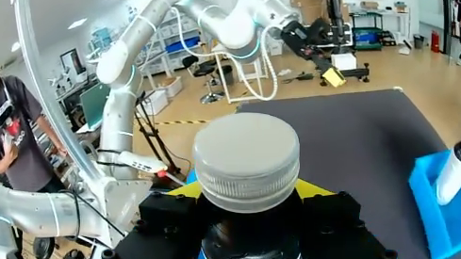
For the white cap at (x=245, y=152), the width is 0.041 metres.
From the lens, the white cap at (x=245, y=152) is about 0.076 metres away.
